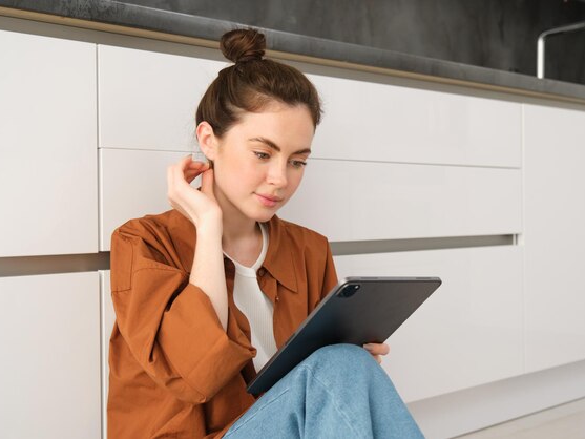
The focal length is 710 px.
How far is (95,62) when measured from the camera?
4.20ft

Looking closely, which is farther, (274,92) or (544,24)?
(544,24)

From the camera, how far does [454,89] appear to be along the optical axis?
6.33ft

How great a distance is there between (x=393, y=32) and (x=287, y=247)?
1.47 meters

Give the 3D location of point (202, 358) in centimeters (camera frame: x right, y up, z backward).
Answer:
(-13, -20, -99)

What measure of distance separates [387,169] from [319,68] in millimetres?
305

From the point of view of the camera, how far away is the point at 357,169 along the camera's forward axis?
170cm

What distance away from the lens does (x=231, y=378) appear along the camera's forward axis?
1.11 m

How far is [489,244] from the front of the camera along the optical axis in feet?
6.68

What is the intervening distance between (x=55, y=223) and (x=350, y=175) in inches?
28.3

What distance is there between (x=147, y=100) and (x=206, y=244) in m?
0.39

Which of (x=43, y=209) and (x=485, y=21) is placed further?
(x=485, y=21)

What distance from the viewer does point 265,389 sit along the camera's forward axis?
1.11 meters

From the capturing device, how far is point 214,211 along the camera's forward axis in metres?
1.15

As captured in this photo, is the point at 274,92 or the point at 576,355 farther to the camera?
the point at 576,355

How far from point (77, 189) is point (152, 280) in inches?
12.8

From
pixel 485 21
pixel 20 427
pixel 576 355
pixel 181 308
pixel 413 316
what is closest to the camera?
pixel 181 308

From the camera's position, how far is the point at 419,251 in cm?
183

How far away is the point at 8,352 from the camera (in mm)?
1198

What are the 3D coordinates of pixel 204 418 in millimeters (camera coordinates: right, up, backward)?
(-140, -316, -1127)

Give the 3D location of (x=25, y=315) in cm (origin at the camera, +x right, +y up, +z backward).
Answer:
(-46, -17, -122)

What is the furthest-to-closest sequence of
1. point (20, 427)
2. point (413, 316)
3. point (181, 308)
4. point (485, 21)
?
point (485, 21), point (413, 316), point (20, 427), point (181, 308)

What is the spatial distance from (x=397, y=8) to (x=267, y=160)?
5.23 feet
